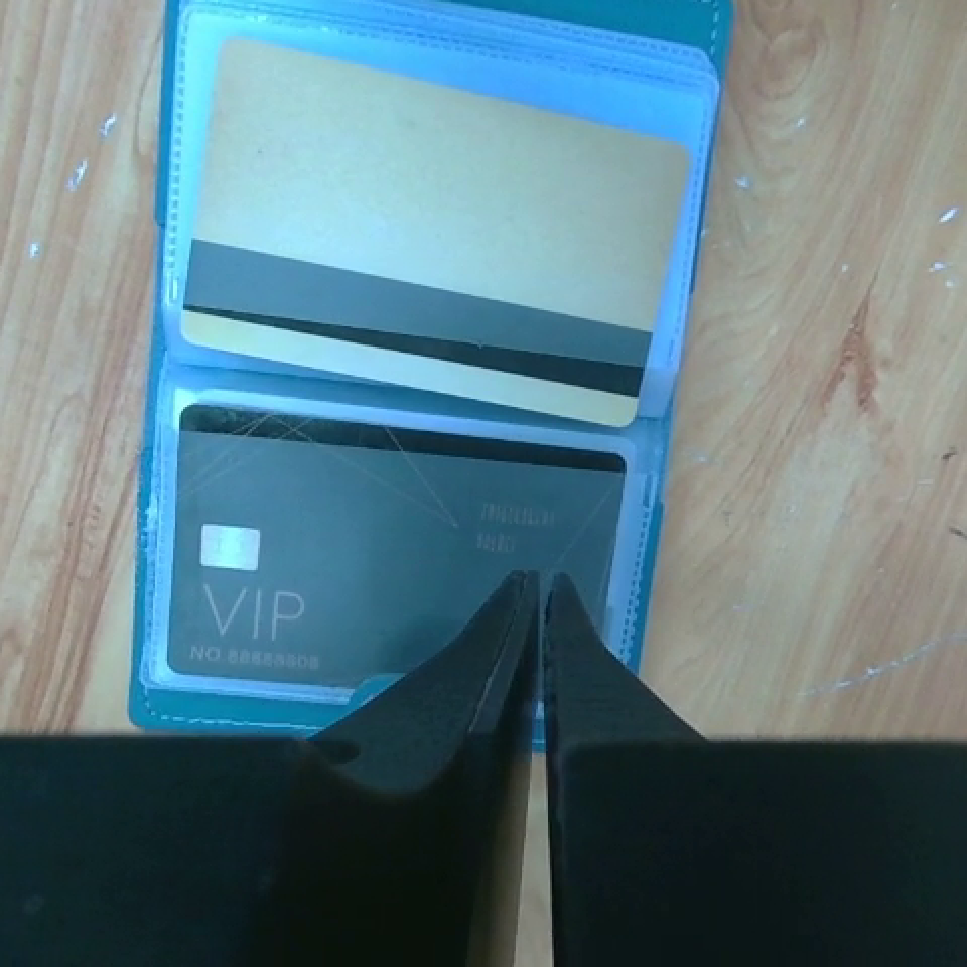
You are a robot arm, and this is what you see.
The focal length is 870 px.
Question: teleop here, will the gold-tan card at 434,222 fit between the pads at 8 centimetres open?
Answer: Yes

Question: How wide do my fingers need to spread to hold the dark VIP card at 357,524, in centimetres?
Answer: Looks like 5.0 centimetres.

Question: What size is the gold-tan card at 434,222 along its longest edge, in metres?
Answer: around 0.085 metres

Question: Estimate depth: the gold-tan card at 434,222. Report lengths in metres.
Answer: That's 0.158 metres.

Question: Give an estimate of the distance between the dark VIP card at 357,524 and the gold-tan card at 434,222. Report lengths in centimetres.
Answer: About 5.9 centimetres.

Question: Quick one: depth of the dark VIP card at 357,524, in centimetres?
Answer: The depth is 16.8 centimetres.

